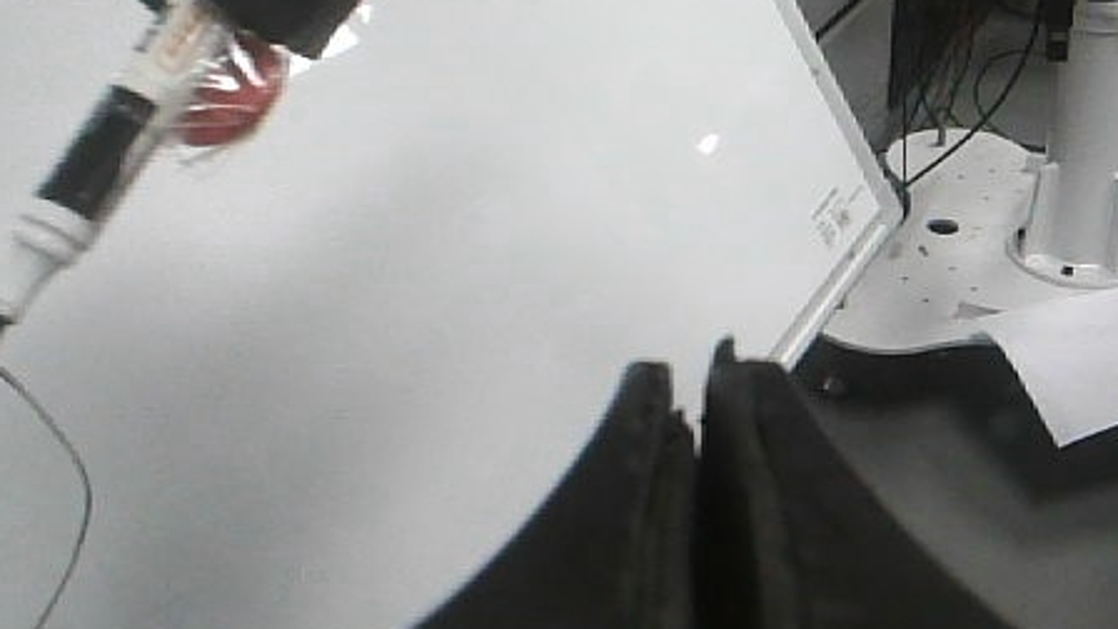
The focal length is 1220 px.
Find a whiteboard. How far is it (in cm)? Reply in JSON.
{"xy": [340, 343], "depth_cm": 49.5}
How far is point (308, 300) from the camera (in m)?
0.489
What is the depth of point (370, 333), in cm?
50.8
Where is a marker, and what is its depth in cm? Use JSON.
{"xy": [113, 148], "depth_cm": 24.6}
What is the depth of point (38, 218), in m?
0.237
